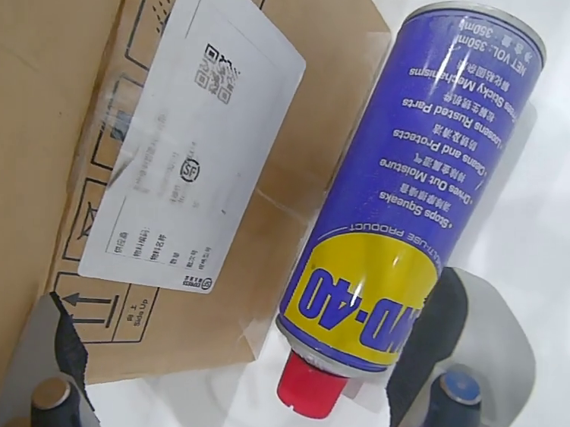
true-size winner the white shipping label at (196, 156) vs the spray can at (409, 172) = The spray can
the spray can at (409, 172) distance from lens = 15.3 cm
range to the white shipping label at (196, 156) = 16.5 cm
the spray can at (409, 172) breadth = 6.3 cm
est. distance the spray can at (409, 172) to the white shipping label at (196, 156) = 9.3 cm
